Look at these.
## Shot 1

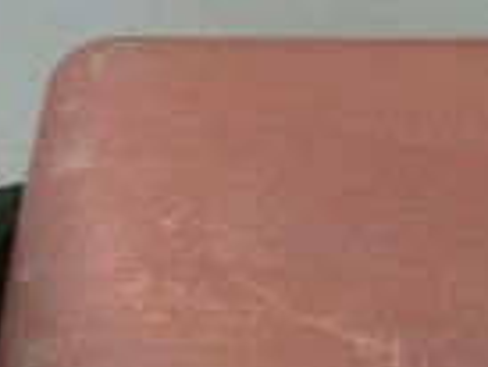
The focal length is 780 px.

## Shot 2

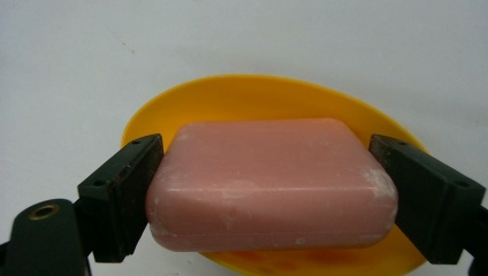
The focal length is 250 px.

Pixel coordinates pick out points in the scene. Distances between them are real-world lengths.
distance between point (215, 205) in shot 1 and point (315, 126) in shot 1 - 1.3 cm.
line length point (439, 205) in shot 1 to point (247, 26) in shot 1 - 16.1 cm.
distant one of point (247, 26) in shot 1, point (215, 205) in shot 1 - Point (247, 26) in shot 1.
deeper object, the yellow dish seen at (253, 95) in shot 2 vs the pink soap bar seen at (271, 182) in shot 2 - The yellow dish.
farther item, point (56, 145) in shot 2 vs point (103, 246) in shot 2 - Point (56, 145) in shot 2.
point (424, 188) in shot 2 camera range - 7.0 cm.
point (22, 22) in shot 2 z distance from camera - 24.0 cm.
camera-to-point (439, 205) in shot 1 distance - 7.5 cm.
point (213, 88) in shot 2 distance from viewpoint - 11.7 cm.
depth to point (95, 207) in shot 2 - 6.3 cm.
